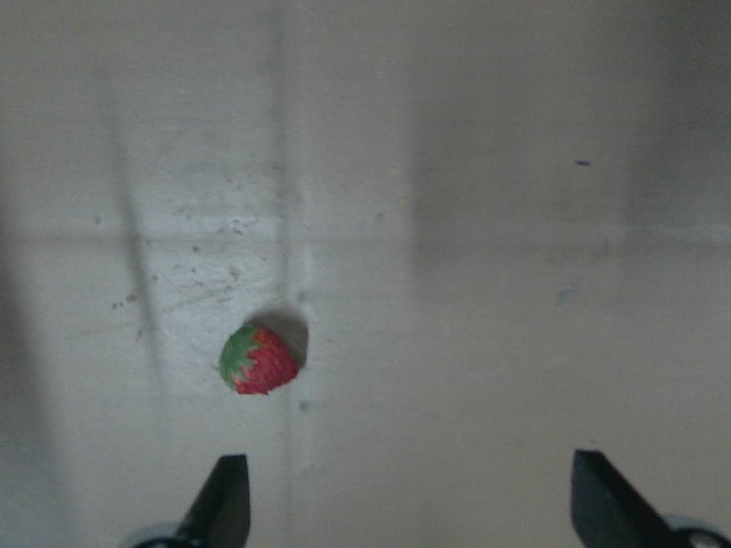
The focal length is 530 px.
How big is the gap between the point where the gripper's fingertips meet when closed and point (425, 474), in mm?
130

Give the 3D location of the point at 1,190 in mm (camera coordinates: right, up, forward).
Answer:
(-169, 40, 245)

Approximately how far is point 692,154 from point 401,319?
0.485 feet

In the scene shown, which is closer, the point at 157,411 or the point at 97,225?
the point at 97,225

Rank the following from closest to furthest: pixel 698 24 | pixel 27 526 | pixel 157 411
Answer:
pixel 698 24
pixel 157 411
pixel 27 526

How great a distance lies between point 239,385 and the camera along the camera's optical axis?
0.810ft

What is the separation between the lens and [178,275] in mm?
254

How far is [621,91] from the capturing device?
0.736ft

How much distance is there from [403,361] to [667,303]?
0.419ft

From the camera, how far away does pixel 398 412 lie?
0.886 feet

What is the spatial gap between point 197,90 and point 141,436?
0.178 m

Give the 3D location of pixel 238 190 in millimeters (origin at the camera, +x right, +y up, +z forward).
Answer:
(-59, 39, 241)

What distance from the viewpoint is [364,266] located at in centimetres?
25.0

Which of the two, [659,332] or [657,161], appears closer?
[657,161]

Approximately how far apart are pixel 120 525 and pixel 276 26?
27.4cm

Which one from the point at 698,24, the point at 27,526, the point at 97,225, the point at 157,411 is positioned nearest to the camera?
the point at 698,24

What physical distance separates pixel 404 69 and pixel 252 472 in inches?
8.47

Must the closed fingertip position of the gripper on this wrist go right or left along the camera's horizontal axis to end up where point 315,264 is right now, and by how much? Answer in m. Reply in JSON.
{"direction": "left", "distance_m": 0.036}

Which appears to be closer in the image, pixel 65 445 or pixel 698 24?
pixel 698 24

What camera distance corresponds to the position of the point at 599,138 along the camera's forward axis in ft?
0.755

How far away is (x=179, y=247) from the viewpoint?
250 mm

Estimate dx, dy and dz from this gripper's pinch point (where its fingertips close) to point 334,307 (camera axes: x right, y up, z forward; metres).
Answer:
(-0.028, 0.042, 0.095)

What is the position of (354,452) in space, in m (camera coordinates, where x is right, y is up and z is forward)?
(-0.007, -0.093, 0.277)

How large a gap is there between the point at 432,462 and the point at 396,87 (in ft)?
0.614

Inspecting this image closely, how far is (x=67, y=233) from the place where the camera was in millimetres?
250

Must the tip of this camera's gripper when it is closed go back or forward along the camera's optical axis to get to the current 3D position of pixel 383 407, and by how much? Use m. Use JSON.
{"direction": "forward", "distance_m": 0.109}

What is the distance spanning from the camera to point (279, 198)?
9.52 inches
